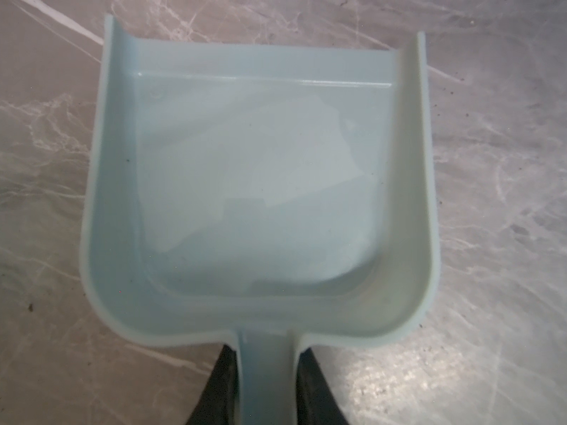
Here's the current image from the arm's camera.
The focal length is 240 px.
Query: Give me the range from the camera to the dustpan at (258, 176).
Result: ~10.6 cm.
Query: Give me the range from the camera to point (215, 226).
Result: ~10.2 cm.
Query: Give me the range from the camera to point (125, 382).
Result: ~10.1 cm.
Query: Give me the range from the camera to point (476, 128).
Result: ~11.8 cm.
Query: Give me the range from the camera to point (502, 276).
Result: ~11.0 cm.
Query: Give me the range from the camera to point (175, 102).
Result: ~10.5 cm.
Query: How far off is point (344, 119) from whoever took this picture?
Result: ~11.0 cm.
